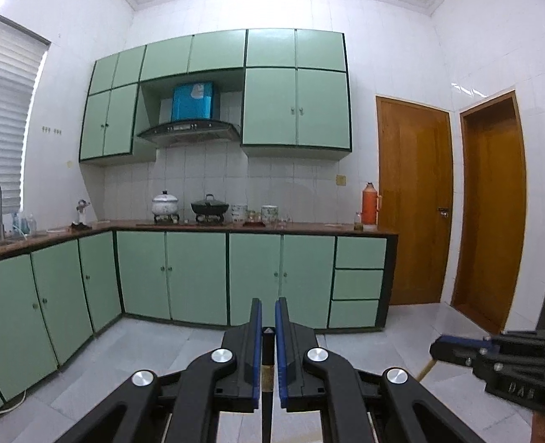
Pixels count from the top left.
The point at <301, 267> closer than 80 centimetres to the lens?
no
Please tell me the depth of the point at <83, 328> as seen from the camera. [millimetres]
Estimated at 1242 millimetres.
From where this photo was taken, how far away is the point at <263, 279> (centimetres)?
172.4 centimetres from the camera.
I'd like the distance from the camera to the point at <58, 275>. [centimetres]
The point at <58, 275> sits about 107.6 centimetres away.
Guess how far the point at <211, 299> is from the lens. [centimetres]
175.4 centimetres, roughly.
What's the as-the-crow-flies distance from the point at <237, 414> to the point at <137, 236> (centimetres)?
Somewhere around 140.8 centimetres.
